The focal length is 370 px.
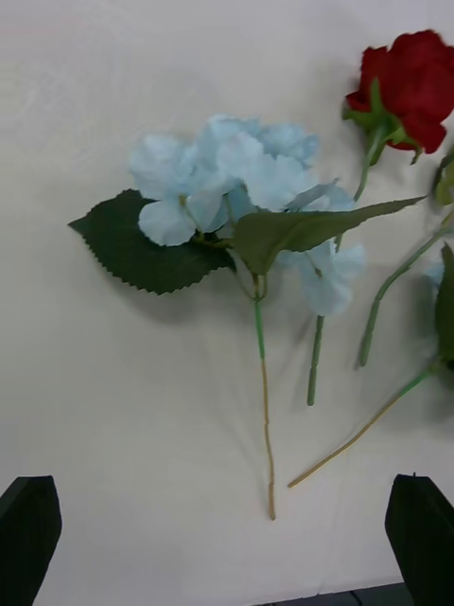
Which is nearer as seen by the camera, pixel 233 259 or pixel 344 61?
pixel 233 259

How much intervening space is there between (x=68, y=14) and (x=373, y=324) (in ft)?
1.11

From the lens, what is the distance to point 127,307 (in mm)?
264

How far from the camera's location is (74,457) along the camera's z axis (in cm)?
25.6

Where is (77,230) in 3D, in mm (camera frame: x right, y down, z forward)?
(-99, -49, 249)

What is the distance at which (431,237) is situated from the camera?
0.38m

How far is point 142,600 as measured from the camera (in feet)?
0.92

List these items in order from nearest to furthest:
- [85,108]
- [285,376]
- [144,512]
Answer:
[85,108], [144,512], [285,376]

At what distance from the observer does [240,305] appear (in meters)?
0.30

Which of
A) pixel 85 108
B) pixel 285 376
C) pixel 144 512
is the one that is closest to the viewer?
pixel 85 108

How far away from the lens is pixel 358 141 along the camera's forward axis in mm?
335

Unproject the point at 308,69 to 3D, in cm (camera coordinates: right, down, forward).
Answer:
(7.1, -19.8, 31.1)

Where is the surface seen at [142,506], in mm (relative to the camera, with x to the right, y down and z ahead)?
(-62, 153, 277)

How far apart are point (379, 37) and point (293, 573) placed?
0.50 metres

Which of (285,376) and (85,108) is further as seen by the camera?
(285,376)

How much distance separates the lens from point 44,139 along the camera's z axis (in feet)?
0.78

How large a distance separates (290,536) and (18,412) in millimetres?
255

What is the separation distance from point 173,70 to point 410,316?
30.8 centimetres

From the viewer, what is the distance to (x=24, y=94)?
23.3 cm

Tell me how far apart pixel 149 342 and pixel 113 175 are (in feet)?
0.40

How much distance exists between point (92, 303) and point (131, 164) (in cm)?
9.8

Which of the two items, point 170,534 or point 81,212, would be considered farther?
point 170,534

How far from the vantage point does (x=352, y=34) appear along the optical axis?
0.33 metres
